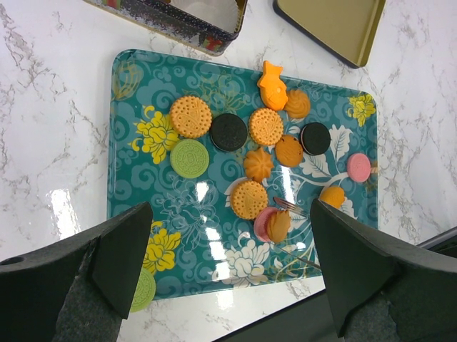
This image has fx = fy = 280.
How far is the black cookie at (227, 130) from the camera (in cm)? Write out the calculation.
Actual size ≈ 4.3 cm
Endpoints: (220, 115), (236, 149)
Apparent size = sqrt((236 - 220)^2 + (149 - 115)^2) = 38 px
Distance = focal length * actual size / apparent size = 280 * 4.3 / 38 = 31.7 cm
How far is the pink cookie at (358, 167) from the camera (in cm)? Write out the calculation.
Actual size ≈ 4.3 cm
Endpoints: (358, 153), (358, 182)
Apparent size = 182 - 153 = 29 px
Distance = focal length * actual size / apparent size = 280 * 4.3 / 29 = 41.5 cm
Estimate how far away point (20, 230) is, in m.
0.262
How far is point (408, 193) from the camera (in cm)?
47.7
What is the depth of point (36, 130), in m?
0.270
